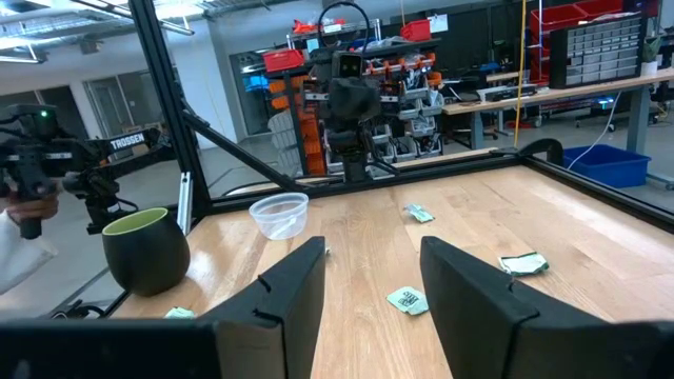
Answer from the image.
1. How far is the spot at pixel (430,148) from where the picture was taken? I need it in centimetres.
234.4cm.
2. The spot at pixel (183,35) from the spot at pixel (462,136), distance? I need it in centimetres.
411.1cm.
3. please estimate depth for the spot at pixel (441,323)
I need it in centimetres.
8.9cm.
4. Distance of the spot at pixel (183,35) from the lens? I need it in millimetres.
4850mm.
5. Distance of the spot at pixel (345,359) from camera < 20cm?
No.
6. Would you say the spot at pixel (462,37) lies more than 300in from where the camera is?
No.
